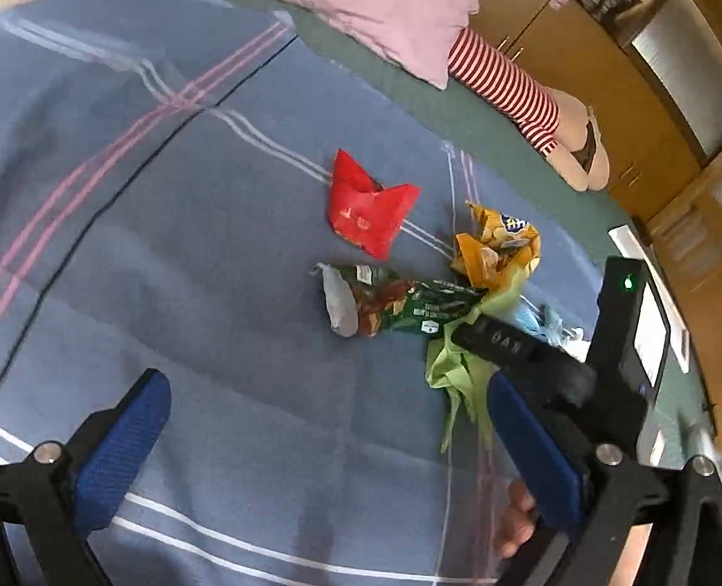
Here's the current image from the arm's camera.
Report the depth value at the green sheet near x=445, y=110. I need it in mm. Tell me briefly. Roughly 681 millimetres.
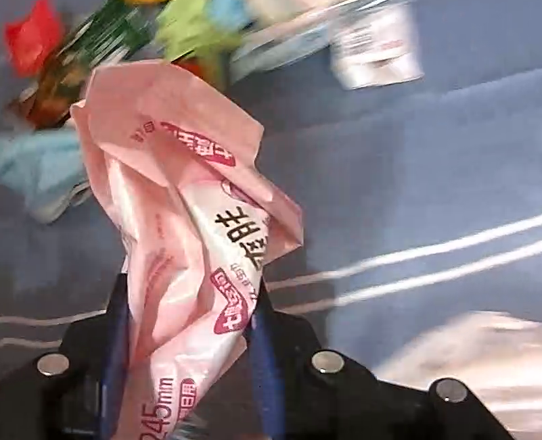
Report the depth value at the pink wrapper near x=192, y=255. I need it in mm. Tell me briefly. Roughly 107 millimetres.
